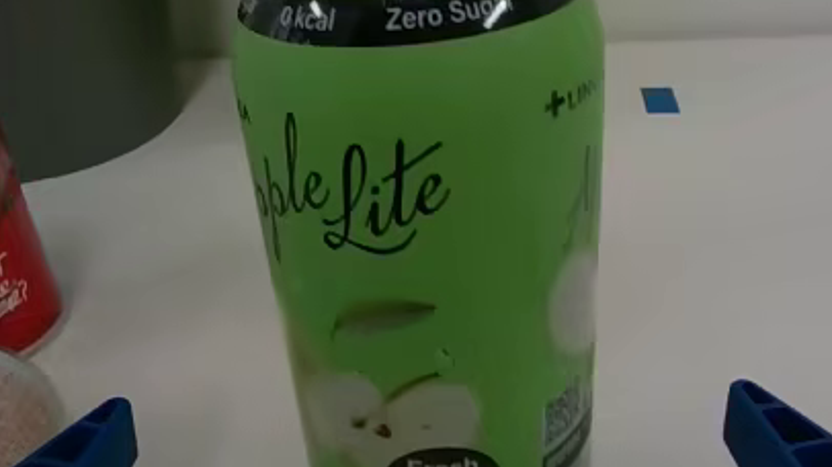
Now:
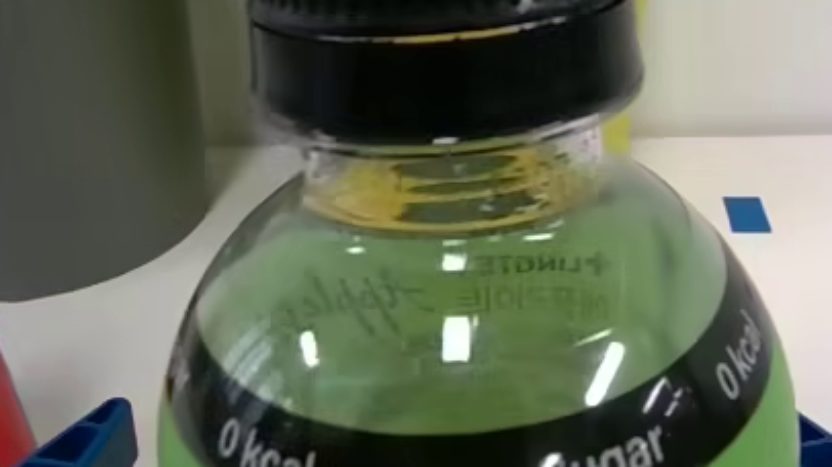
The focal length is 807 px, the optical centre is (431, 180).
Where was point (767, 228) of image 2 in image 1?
[676, 111]
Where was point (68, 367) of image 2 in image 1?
[68, 233]
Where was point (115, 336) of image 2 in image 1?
[107, 209]
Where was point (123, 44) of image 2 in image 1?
out of view
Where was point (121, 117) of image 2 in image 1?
[104, 16]
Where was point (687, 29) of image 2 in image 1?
out of view
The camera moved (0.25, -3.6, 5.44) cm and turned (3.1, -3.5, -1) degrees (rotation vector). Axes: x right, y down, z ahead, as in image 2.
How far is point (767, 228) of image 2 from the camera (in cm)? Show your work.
Match in image 1: (676, 111)
Lens distortion: small
Without the rotation = (676, 111) rotated by (-3.1, 3.5, 1) degrees = (731, 159)
Shift in y = 159 - 228 = -69 px
Pixels from centre = 159 - 180 = -21 px
Depth = (focal length · move down - pixels from centre · move ahead) / shift = (807 · (-3.6) - (-21) · 5.44) / (-69) = (-2905.2 - (-114.24)) / (-69) = -2790.96 / (-69) = 40.4 cm
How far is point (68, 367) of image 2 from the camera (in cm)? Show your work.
Match in image 1: (68, 233)
Lens distortion: small
Without the rotation = (68, 233) rotated by (-3.1, 3.5, 1) degrees = (123, 269)
Shift in y = 269 - 367 = -98 px
Pixels from centre = 269 - 180 = 89 px
Depth = (focal length · move down - pixels from centre · move ahead) / shift = (807 · (-3.6) - 89 · 5.44) / (-98) = (-2905.2 - 484.16) / (-98) = -3389.36 / (-98) = 34.6 cm
